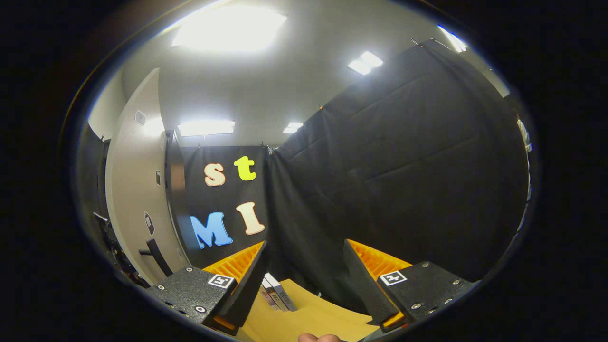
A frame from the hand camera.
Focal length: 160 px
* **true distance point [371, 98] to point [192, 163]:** 59.1 in.
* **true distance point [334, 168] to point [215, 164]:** 43.0 in.
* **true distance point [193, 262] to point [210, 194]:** 34.5 in.
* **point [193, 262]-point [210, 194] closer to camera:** Point [193, 262].
